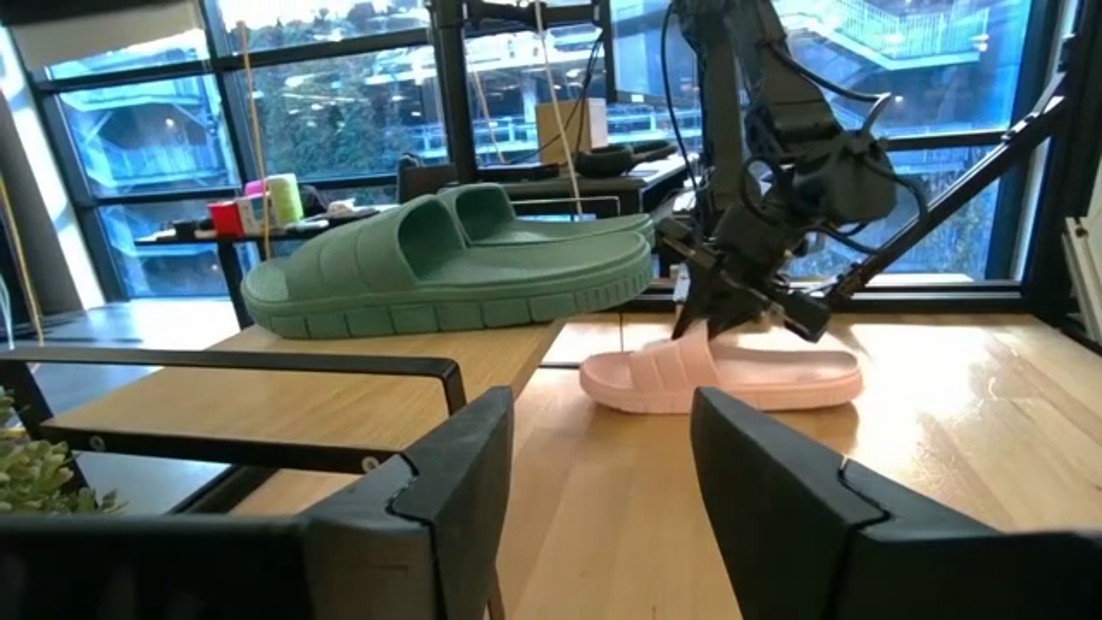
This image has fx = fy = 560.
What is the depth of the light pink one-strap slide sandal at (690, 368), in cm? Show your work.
True size ≈ 24.3 cm
Endpoints: (580, 370), (858, 365)
Size in pixels = √((858 - 580)² + (370 - 365)²) = 278 px
Distance from the camera = focal length × true size / size in pixels = 560 × 24.3 / 278 = 48.9 cm
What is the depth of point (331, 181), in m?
3.26
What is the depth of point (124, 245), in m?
3.76
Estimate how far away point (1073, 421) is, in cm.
43.8
